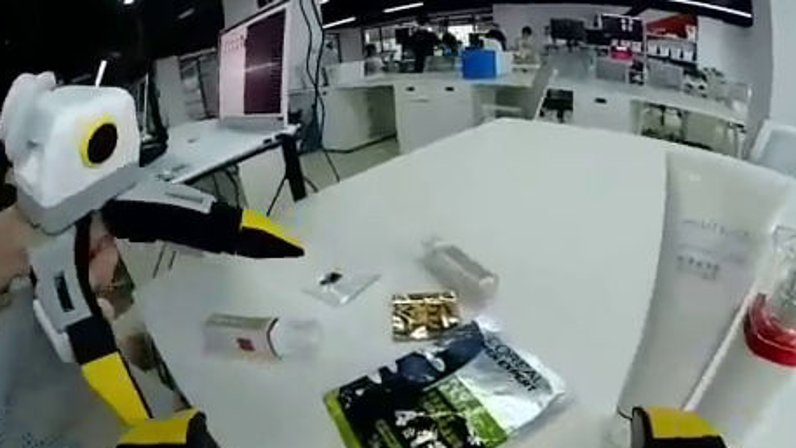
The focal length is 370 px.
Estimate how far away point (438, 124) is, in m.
2.813
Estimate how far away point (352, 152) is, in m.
3.677
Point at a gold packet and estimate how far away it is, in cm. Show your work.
Location: (425, 316)
Opposite edges: (391, 318), (459, 314)
Size in pixels = √((459 − 391)² + (318 − 314)²) = 68 px
True size ≈ 6.3 cm
Depth = focal length × true size / size in pixels = 370 × 6.3 / 68 = 34.3 cm
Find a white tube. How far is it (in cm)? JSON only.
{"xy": [723, 208], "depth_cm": 11.4}
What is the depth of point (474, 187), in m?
0.619
